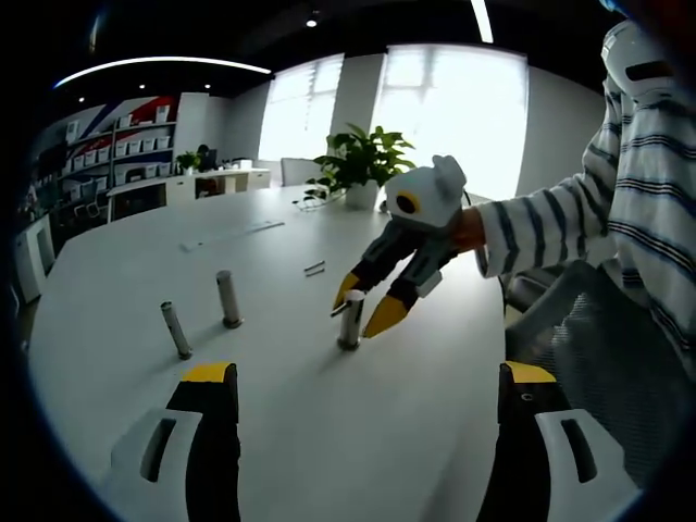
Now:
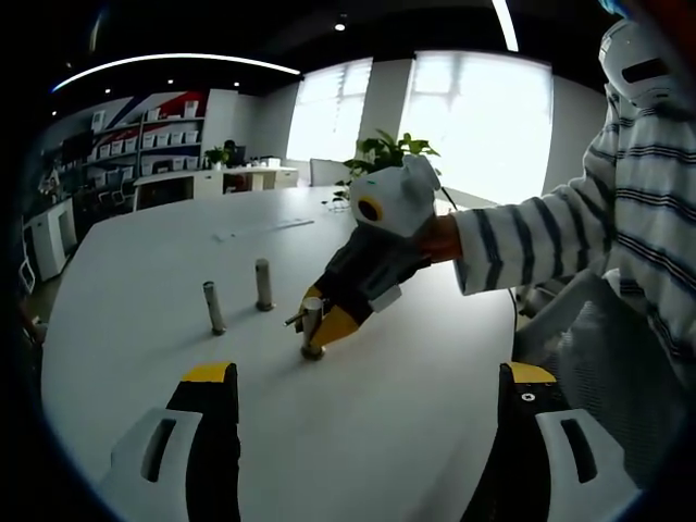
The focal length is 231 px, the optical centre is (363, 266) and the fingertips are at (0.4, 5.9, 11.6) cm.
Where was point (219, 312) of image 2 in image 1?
[182, 334]
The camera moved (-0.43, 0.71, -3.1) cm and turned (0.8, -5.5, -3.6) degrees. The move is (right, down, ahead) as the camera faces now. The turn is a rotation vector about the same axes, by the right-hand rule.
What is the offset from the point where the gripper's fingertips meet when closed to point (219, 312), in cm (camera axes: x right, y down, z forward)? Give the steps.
In image 1: (182, 334)
Lens distortion: too large to triangulate
Estimated depth ≈ 21.2 cm
Right of the camera ≈ -15.7 cm
Down from the camera ≈ 5.0 cm
From the fingertips = (right, down, depth) - fingertips = (-15.7, 5.0, 21.2) - (0.4, 5.9, 11.6) = (-16.1, -0.9, 9.6) cm
Between the fingers? no
